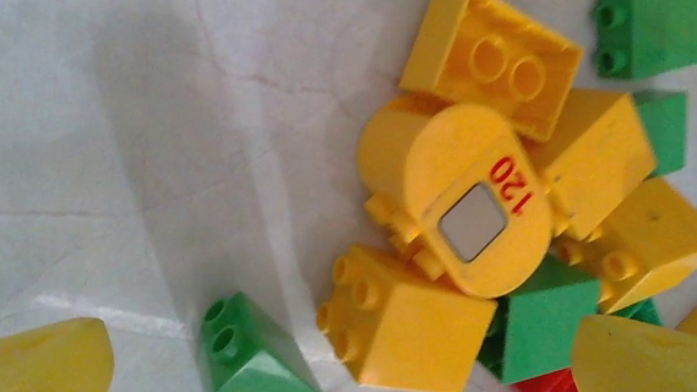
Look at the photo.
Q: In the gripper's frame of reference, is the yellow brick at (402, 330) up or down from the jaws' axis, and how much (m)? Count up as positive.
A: -0.029
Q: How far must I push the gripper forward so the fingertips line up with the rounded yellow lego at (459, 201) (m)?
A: 0.047
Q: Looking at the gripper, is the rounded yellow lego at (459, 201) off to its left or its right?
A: right
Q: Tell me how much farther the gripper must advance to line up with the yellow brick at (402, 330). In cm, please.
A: 3.2
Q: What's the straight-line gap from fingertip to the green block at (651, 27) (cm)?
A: 15.8
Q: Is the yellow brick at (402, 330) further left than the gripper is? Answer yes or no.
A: No.
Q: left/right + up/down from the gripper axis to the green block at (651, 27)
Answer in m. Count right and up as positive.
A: [0.111, 0.041]
